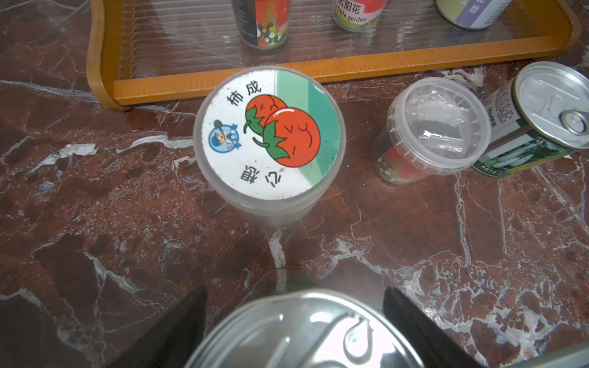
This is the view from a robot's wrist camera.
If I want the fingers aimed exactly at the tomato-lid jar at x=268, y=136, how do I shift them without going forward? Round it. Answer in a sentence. Pointing the fingers straight at the tomato-lid jar at x=268, y=136 calls for a shift of 1 centimeter to the left and 6 centimeters up.
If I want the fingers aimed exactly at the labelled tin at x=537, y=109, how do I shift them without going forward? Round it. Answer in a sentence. Pointing the fingers straight at the labelled tin at x=537, y=109 calls for a shift of 19 centimeters to the right and 6 centimeters up.
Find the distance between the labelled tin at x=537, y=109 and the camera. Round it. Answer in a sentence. The distance from the camera to the labelled tin at x=537, y=109 is 16 centimeters.
